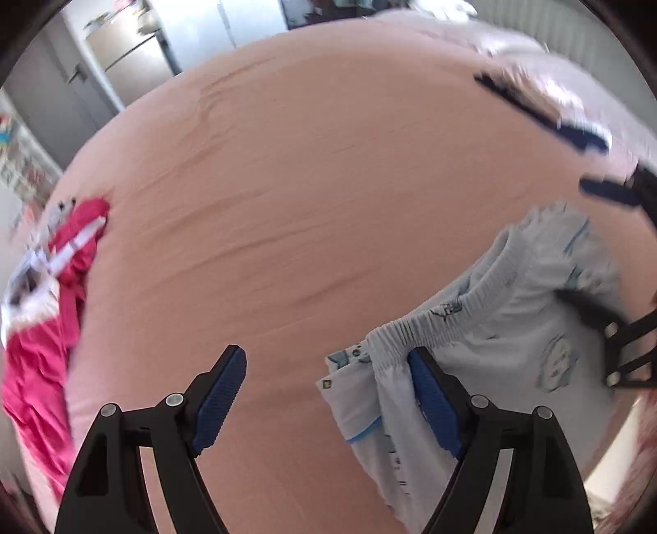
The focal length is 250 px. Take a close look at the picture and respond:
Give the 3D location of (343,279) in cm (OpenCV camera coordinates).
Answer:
(1.2, 0.0, 16.4)

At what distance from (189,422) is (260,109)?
37.8 cm

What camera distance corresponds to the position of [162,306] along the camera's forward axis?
17.8 cm

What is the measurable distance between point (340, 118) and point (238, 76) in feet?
1.295

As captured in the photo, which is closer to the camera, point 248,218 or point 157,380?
point 157,380

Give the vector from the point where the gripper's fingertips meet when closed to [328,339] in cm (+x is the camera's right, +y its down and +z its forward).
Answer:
(0.2, 0.1, 1.8)

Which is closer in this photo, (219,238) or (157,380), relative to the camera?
(157,380)

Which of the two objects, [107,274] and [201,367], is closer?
[201,367]

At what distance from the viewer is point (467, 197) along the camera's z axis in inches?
7.03

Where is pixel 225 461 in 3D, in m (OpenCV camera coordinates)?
(-0.063, 0.115, 0.122)

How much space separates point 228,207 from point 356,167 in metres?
0.121

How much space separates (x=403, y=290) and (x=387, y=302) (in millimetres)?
13

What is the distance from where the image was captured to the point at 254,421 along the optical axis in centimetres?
13.2

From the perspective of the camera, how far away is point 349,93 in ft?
0.929

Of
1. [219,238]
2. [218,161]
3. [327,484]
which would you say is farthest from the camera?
[218,161]

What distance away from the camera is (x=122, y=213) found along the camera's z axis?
0.254 m

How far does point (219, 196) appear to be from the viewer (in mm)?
222

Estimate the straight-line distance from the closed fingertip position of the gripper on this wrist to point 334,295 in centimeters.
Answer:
4.0

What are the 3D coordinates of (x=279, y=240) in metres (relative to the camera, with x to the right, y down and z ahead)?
(-0.034, -0.030, 0.186)

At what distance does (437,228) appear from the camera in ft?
0.558

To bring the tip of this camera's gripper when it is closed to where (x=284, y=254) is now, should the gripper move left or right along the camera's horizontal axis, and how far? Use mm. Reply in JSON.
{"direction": "left", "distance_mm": 29}

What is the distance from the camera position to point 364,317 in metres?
0.151

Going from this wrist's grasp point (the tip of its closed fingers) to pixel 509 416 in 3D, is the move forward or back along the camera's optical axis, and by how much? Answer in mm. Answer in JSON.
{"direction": "back", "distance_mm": 74}

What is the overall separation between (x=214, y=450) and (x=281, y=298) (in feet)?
0.375

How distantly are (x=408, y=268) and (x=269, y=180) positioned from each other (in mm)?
148

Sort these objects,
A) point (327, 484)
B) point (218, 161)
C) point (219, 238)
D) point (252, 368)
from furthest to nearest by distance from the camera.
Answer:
point (218, 161) > point (219, 238) > point (252, 368) > point (327, 484)

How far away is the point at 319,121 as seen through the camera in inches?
10.03
